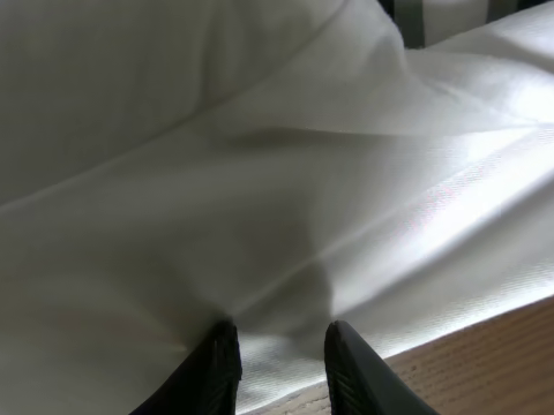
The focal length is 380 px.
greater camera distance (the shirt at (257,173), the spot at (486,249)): spot at (486,249)
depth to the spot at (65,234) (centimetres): 8.1
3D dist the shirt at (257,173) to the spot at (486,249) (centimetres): 7.1
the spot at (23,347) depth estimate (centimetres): 8.4
